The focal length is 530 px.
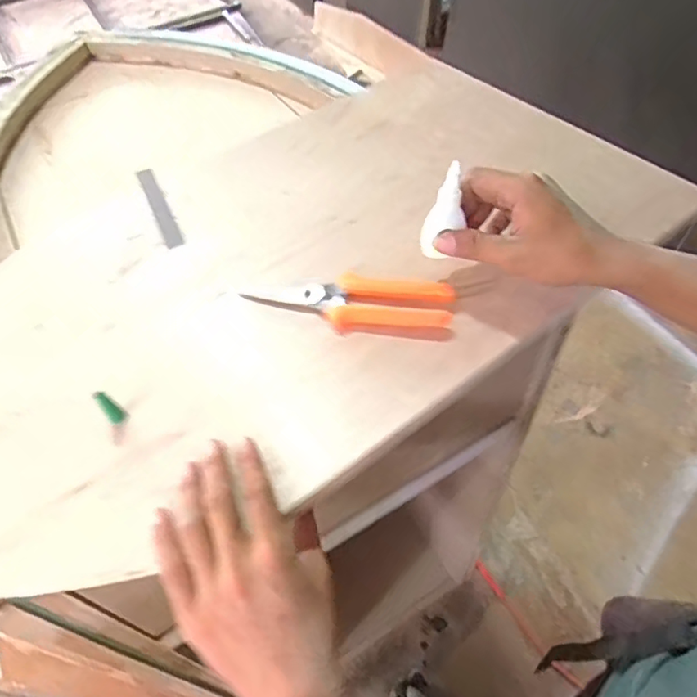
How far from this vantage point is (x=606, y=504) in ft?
5.280

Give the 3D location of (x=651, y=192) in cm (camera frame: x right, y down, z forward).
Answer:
(29.3, -15.1, 51.7)

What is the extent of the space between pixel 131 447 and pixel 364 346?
19.4cm

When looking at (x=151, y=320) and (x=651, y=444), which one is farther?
(x=651, y=444)

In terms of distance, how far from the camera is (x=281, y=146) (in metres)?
0.638

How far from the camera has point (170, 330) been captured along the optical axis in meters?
0.468

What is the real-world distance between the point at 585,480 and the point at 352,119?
141.8cm

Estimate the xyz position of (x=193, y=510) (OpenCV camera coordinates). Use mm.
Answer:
(-98, 103, 339)

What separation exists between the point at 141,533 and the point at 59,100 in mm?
857

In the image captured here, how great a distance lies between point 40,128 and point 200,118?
0.850ft

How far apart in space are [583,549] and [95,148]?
5.106 ft

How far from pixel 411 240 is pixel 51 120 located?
678 mm

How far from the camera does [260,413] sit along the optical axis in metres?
0.409

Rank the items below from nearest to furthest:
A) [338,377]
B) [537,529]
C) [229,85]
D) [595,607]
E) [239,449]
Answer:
1. [239,449]
2. [338,377]
3. [229,85]
4. [595,607]
5. [537,529]

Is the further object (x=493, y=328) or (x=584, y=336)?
(x=584, y=336)

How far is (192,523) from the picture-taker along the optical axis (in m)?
0.334

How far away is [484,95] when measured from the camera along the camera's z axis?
26.26 inches

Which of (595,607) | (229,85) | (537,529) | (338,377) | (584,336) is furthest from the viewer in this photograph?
(584,336)

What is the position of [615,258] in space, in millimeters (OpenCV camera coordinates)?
(187, -63, 374)

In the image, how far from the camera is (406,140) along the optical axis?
63.7 centimetres

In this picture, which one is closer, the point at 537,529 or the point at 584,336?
the point at 537,529

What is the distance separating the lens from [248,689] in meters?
0.313

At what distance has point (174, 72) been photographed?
0.918m
